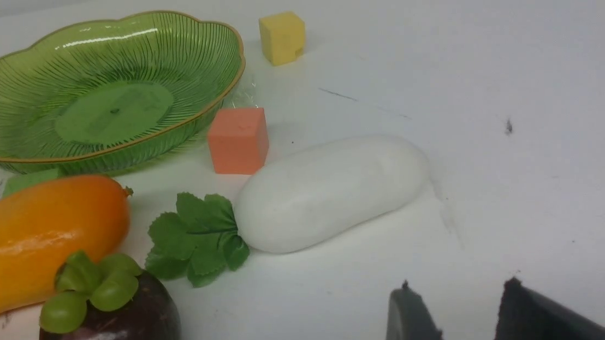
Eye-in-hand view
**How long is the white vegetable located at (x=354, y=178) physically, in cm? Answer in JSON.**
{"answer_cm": 12.5}

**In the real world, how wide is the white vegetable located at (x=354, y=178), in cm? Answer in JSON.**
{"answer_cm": 5.5}

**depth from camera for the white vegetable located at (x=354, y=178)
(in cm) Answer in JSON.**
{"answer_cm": 29.3}

